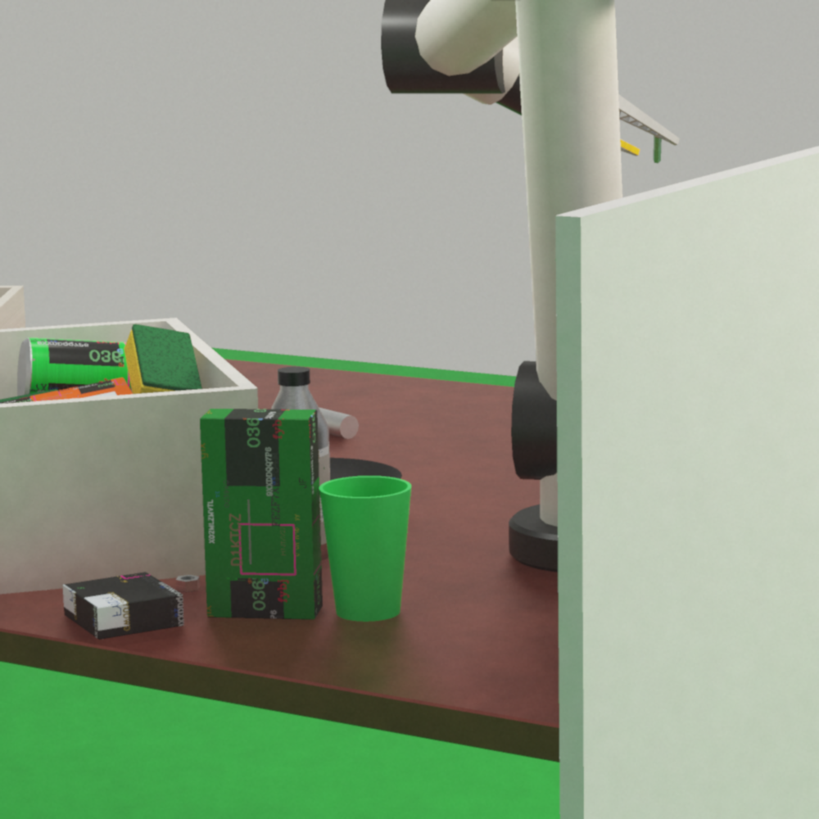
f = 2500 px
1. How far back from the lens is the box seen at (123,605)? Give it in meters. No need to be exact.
2.1 meters.
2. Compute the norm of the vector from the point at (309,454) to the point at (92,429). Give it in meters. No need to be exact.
0.2 meters.
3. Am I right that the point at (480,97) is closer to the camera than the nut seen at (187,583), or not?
Nope.
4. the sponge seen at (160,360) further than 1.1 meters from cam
Yep.
